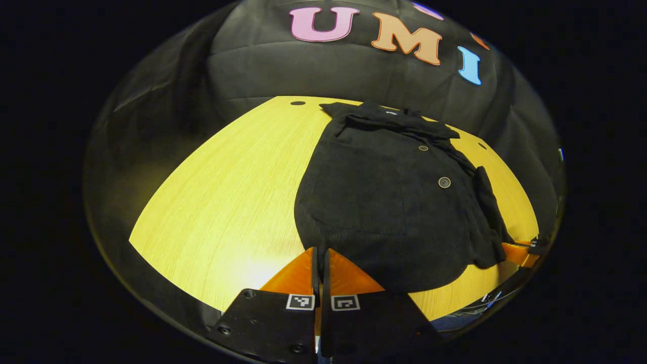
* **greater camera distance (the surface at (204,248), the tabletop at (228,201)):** the tabletop at (228,201)
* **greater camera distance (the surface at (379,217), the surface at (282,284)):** the surface at (379,217)
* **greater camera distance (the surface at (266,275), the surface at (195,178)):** the surface at (195,178)
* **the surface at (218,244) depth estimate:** 5.3 in
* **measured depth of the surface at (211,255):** 4.8 in
